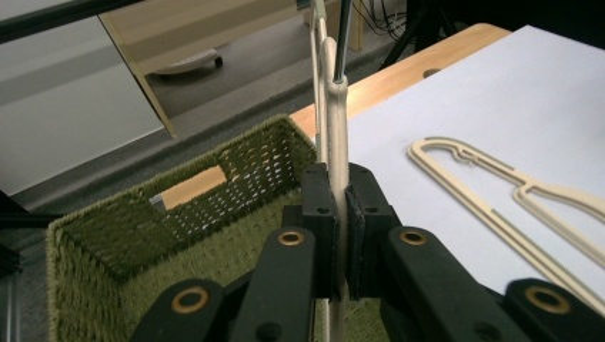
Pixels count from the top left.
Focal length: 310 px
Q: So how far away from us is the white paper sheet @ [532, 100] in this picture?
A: It's about 0.498 m away.
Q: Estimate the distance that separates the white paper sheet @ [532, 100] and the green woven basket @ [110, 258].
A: About 0.644 m, straight-line.
